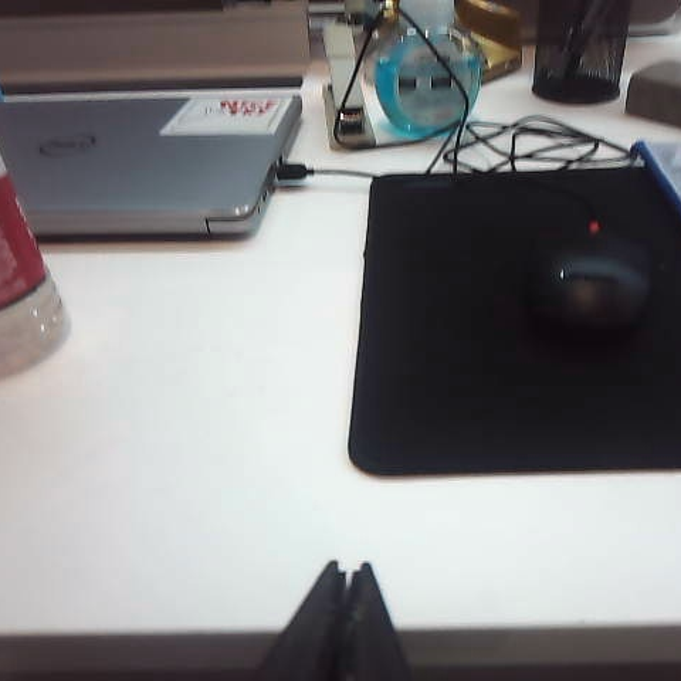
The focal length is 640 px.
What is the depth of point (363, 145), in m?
0.527
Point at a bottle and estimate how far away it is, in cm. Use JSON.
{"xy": [420, 98], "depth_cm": 51.9}
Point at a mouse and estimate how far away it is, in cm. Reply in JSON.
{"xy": [590, 283], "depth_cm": 31.1}
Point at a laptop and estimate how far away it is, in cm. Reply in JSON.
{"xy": [180, 166], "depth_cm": 45.4}
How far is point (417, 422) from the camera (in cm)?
27.9
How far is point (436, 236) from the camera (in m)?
0.405
